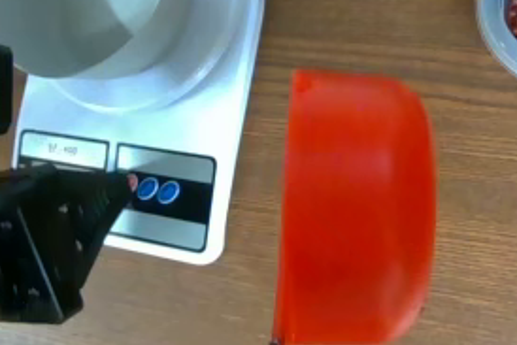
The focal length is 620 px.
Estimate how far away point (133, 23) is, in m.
0.36
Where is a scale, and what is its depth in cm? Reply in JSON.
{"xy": [148, 123], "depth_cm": 36.7}
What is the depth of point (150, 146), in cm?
36.5
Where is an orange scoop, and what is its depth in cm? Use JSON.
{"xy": [357, 217], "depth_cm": 9.4}
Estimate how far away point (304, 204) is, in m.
0.09
